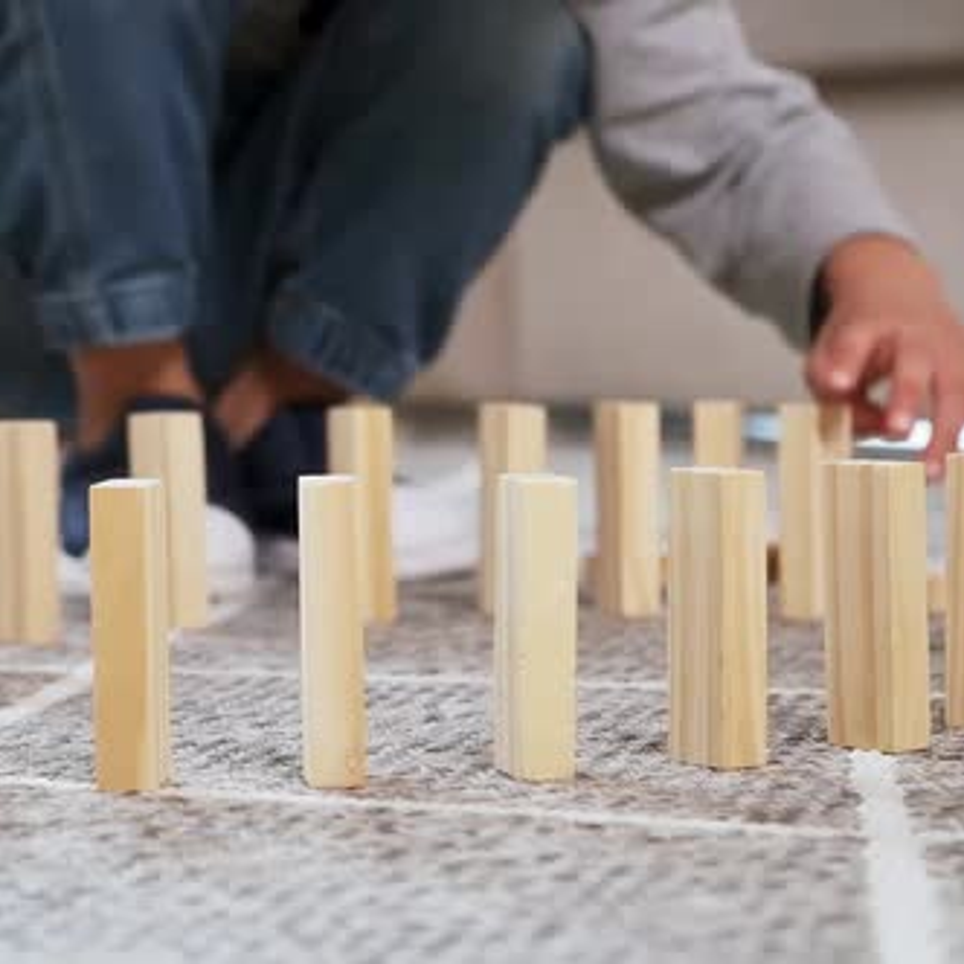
1. i need the depth for the white sneaker seen at 416,529
Use centimeters. No need to be exact.
~117 cm
2. Depth to the jeans cuff seen at 117,312, please. Use centimeters. No need to be exact.
~110 cm
3. quick check: the point at 146,599 or the point at 773,39 closer to cam?
The point at 146,599
4. Which one is more in the foreground, the point at 646,33 or the wooden block seen at 129,634?
The wooden block seen at 129,634
5. What distance separates the point at 875,529 from the camera? Use centimeters. No need to be exact.
~83 cm
